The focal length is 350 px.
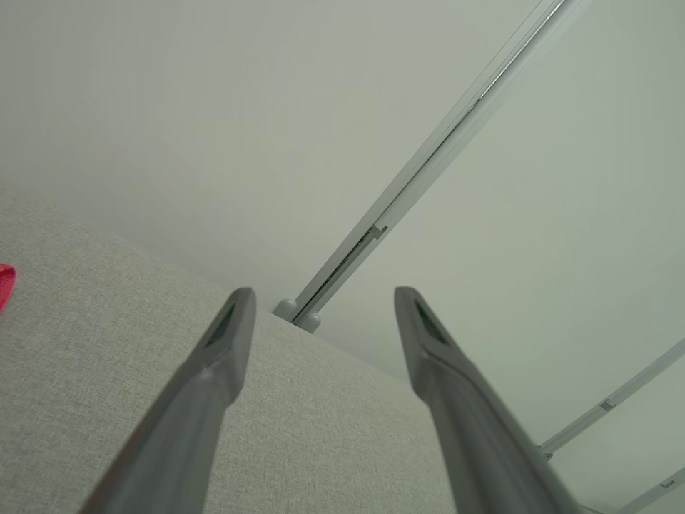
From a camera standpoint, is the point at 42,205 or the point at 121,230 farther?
the point at 121,230

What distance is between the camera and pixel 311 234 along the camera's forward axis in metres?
0.744

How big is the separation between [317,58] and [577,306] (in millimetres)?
877

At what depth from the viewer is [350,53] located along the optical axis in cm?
61.1

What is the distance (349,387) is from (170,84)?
567 mm

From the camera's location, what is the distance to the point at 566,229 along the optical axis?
82.0 cm

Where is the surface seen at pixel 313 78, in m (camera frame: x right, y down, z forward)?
(-0.050, -0.310, 0.619)

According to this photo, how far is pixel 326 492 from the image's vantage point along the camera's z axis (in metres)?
0.270

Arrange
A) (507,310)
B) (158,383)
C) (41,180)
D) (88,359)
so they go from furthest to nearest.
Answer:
(507,310)
(41,180)
(158,383)
(88,359)

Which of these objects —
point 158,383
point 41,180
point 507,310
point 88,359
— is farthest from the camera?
point 507,310

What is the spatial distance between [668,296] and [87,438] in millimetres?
1296

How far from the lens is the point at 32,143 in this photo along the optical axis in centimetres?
59.0

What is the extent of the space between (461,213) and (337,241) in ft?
0.904

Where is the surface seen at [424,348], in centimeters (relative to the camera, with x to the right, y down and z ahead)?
(1.9, 2.1, 8.1)

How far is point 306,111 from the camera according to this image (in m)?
0.640

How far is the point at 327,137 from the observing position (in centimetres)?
66.4

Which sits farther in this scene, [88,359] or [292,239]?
[292,239]

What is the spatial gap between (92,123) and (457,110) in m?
0.658

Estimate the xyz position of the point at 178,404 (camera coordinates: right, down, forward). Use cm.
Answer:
(-3.3, 3.0, 6.7)

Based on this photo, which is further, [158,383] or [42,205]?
[42,205]

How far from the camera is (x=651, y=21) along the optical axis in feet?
2.132

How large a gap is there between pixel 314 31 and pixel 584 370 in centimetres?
114.3

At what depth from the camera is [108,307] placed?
28.4 centimetres
